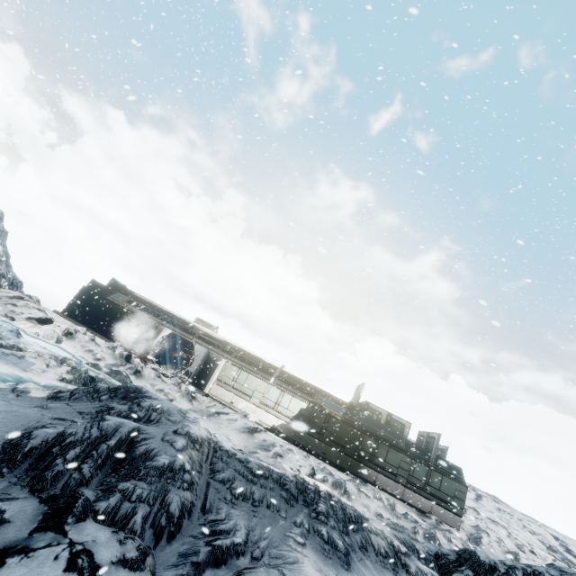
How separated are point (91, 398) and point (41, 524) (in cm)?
390

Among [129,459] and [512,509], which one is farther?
[512,509]

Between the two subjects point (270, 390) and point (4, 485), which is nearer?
point (4, 485)

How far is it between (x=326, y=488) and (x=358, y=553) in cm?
118

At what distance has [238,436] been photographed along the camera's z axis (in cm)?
1553

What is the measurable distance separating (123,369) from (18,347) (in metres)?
7.55

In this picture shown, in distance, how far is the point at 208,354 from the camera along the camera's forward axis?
22.2 m

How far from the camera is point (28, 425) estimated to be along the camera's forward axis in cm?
502

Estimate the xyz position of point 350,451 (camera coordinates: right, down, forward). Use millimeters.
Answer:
(4198, 10963, 19328)

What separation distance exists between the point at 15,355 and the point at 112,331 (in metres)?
14.5

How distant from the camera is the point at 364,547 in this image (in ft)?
19.1

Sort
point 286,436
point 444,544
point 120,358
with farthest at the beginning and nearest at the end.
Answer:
point 286,436 → point 120,358 → point 444,544

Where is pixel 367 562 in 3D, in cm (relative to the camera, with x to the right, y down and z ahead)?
(153, 527, 554)

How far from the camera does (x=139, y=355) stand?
21.6m

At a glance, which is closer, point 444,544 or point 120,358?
point 444,544

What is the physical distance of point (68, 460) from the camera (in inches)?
165

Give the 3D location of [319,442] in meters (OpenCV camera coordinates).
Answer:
(2.11, 10.48, 19.56)

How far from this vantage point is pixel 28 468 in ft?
13.1

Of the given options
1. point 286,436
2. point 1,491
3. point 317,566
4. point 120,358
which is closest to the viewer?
point 1,491

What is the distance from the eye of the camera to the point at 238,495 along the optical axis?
510cm

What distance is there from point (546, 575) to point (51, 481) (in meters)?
12.1

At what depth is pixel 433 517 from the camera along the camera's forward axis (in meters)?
17.6

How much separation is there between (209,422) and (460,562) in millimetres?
11771
